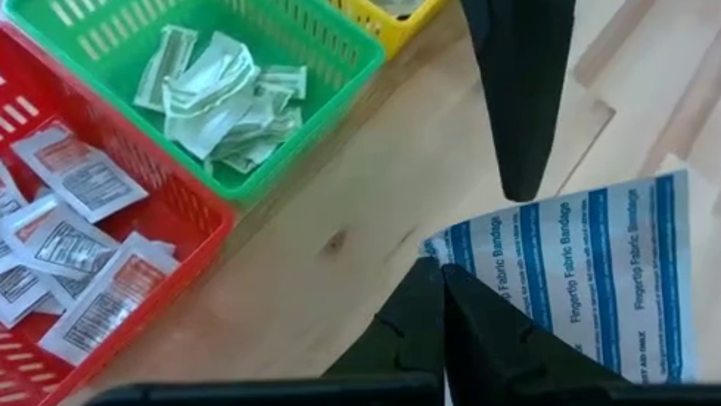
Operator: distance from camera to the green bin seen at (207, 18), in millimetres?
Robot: Approximately 309 millimetres
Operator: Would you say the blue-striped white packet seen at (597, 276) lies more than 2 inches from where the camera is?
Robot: Yes
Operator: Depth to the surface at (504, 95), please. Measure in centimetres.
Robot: Approximately 11.3 centimetres
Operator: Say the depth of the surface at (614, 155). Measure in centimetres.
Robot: Approximately 30.3 centimetres
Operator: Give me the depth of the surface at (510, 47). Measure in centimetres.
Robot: Approximately 11.1 centimetres
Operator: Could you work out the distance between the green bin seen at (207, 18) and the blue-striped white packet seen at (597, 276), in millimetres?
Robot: Approximately 285 millimetres
